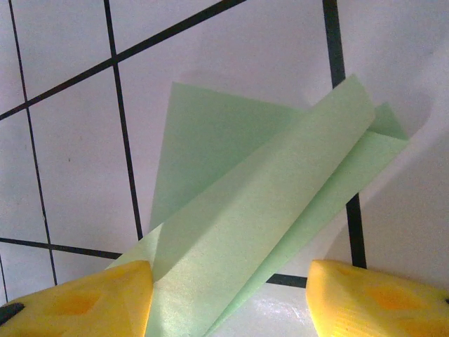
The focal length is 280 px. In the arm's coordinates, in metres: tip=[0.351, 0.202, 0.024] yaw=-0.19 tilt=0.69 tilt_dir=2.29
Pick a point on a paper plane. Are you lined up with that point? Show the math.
Paper plane: pixel (266, 203)
Where the gripper would land if lowered vertically: (234, 270)
Gap right in the picture ≈ 0.012 m
Gap up in the picture ≈ 0.024 m
Picture right, in the arm's axes = (cos(yaw), sin(yaw)) = (cos(-0.19), sin(-0.19)) = (0.982, -0.189)
Picture up, in the arm's axes = (-sin(yaw), cos(yaw)) = (0.189, 0.982)
Move = gap right * picture right + gap up * picture up = 0.012 * (0.982, -0.189) + 0.024 * (0.189, 0.982) = (0.016, 0.021) m
New position = tip + move = (0.351, 0.202) + (0.016, 0.021) = (0.367, 0.223) m
Distance to move = sqrt(0.016^2 + 0.021^2) = 0.026 m
Lined up (within 0.02 m)? 0.026 >= 0.02, so no
